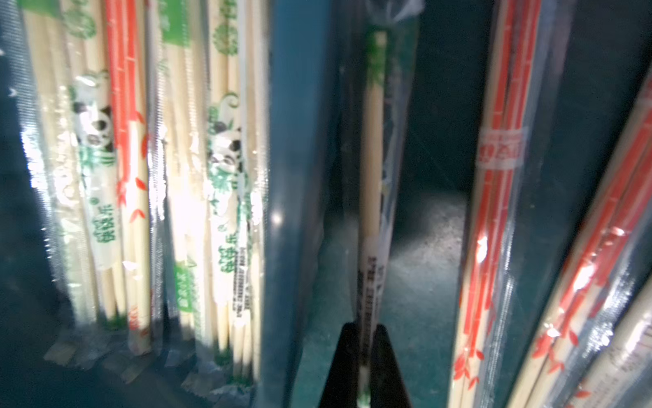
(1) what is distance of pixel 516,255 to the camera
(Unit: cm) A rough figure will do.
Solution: Approximately 10 centimetres.
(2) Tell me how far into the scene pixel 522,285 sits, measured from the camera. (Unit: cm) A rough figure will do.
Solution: Approximately 10 centimetres.
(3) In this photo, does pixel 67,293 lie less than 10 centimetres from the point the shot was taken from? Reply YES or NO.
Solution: NO.
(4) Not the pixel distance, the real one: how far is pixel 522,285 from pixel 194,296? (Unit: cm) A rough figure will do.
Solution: Approximately 14 centimetres.
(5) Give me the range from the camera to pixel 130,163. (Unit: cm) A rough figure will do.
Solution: Approximately 11 centimetres.
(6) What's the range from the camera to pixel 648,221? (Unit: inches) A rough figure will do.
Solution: Approximately 3 inches.
